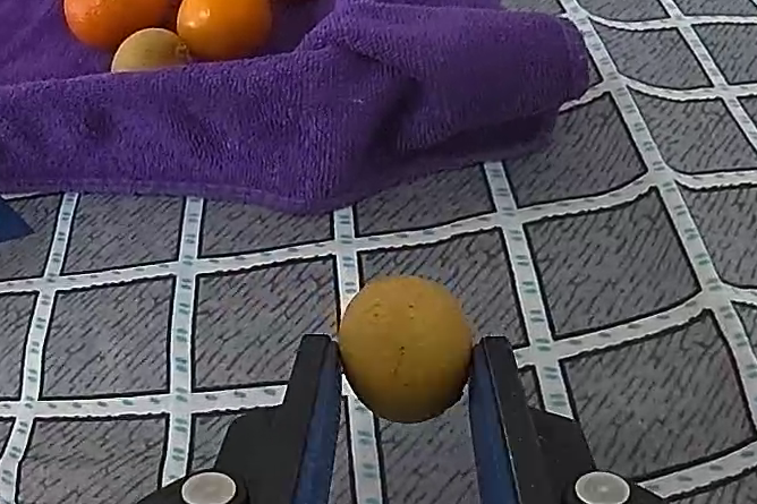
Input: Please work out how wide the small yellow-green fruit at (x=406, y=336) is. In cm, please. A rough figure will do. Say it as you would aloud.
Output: two centimetres
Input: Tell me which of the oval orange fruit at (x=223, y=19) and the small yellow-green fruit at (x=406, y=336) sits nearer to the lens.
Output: the small yellow-green fruit
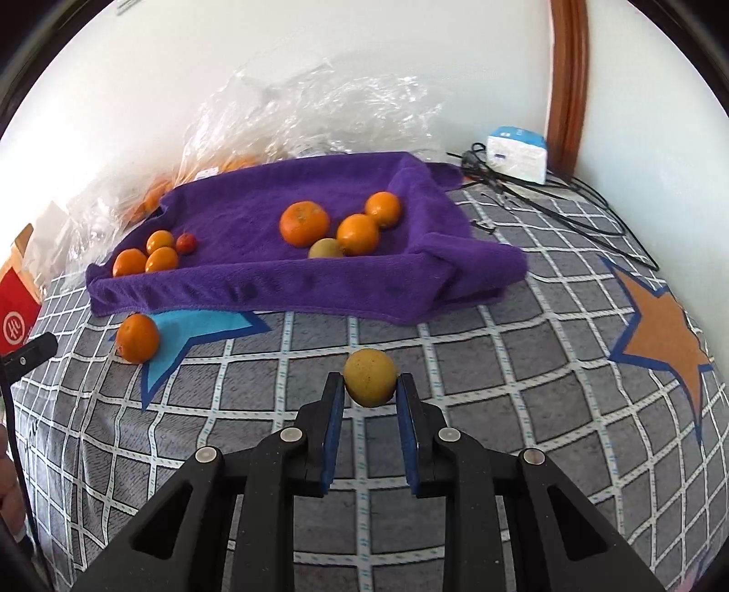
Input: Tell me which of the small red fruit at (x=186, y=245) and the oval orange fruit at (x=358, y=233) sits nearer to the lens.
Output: the oval orange fruit
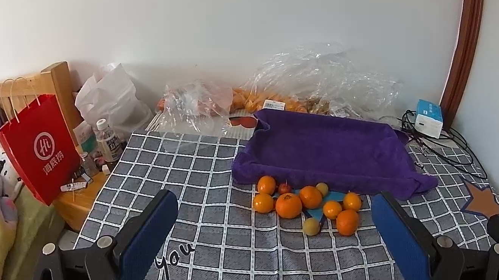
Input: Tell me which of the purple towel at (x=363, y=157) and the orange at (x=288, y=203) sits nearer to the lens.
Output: the orange
